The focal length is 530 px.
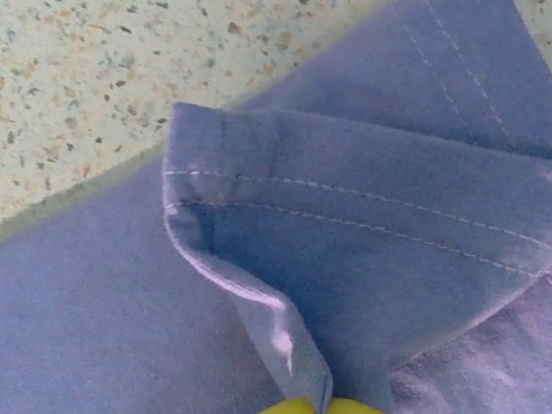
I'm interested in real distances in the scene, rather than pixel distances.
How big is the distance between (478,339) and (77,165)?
0.375ft

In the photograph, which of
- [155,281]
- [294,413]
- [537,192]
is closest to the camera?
[294,413]

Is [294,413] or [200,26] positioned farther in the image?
[200,26]

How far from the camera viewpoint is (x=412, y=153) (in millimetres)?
118

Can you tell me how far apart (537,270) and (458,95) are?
0.145ft

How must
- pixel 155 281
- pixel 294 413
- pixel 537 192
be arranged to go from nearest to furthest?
1. pixel 294 413
2. pixel 537 192
3. pixel 155 281

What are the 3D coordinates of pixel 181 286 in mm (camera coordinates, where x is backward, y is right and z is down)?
(-136, -24, 20)

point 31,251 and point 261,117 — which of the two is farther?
point 31,251

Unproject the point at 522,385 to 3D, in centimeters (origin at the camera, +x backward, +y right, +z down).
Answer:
(-11.7, 5.7, 4.1)

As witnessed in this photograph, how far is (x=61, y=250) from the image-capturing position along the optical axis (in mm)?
144

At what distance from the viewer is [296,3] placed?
13.7 centimetres

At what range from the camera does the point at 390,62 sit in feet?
0.410

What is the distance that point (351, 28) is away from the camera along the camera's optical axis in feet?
0.435

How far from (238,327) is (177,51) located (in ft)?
0.242

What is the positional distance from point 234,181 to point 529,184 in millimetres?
67

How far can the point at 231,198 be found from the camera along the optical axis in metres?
0.127

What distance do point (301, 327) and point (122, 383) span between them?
0.055 m

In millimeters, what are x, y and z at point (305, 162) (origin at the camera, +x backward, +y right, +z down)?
(-123, 7, -10)

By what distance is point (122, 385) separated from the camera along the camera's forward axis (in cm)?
14.0

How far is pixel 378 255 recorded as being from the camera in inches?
4.84

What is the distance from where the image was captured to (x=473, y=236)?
117 millimetres
